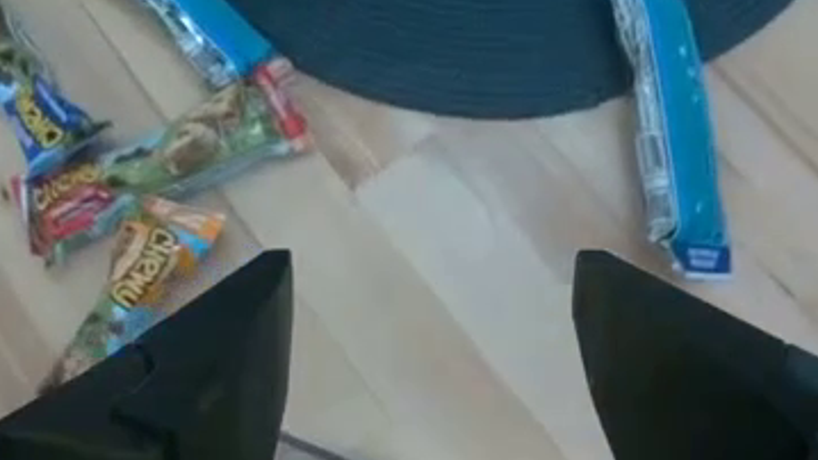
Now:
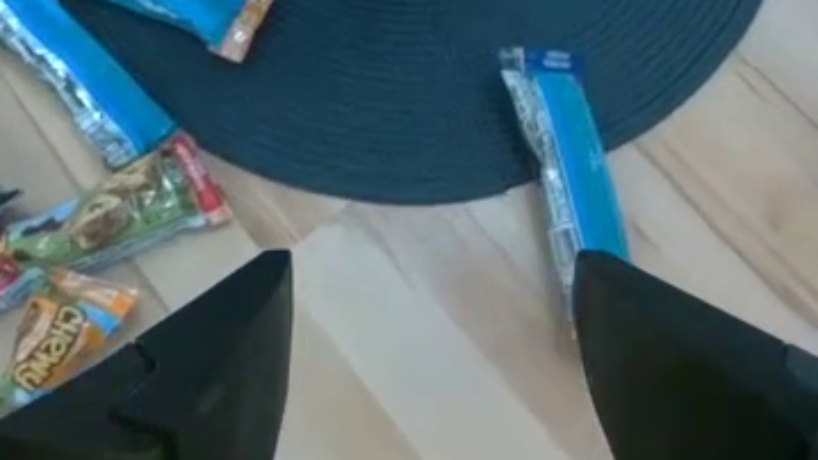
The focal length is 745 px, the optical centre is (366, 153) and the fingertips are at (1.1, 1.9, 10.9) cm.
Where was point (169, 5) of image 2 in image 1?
out of view
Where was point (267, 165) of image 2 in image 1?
[361, 84]
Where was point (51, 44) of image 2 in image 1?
out of view
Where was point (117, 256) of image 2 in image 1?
[204, 183]
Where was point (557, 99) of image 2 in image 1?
[658, 14]
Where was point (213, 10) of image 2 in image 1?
out of view
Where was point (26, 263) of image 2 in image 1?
[119, 189]
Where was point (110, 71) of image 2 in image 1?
out of view
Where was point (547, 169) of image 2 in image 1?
[642, 82]
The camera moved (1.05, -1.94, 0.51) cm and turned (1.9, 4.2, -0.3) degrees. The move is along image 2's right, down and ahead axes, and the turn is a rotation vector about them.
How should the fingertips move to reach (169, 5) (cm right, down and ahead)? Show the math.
Match in image 1: out of view, so can't triangulate
Estimated depth ≈ 33.0 cm
Right of the camera = (x − centre x) × depth / focal length = (169 − 366) × 33.0 / 745 = -8.7 cm
Down from the camera = (y − centre y) × depth / focal length = (5 − 153) × 33.0 / 745 = -6.6 cm
Offset = (right, down, depth) − fingertips = (-8.7, -6.6, 33.0) − (1.1, 1.9, 10.9) = (-9.8, -8.5, 22.1) cm
Between the fingers? no
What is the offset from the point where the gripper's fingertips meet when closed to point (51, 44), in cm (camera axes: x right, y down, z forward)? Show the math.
Match in image 1: out of view, so can't triangulate
Estimated depth ≈ 32.2 cm
Right of the camera = (x − centre x) × depth / focal length = (51 − 366) × 32.2 / 745 = -13.6 cm
Down from the camera = (y − centre y) × depth / focal length = (44 − 153) × 32.2 / 745 = -4.7 cm
Offset = (right, down, depth) − fingertips = (-13.6, -4.7, 32.2) − (1.1, 1.9, 10.9) = (-14.7, -6.6, 21.3) cm
Between the fingers? no
